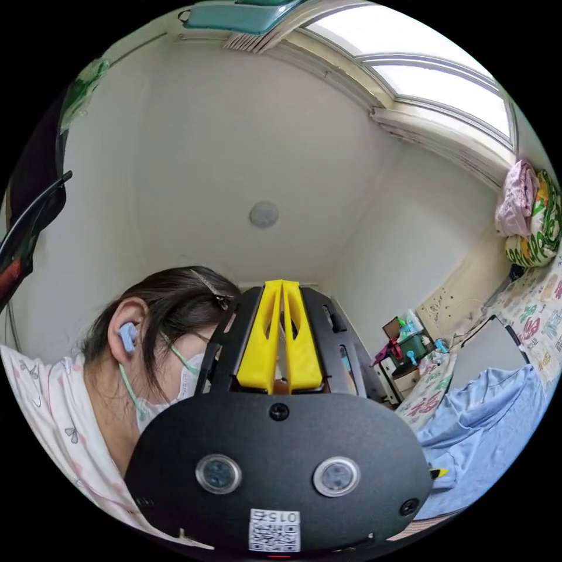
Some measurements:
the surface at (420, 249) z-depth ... 287 cm.
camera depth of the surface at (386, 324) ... 372 cm.
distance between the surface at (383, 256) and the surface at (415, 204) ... 152 cm.
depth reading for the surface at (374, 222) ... 373 cm.
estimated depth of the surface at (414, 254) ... 303 cm.
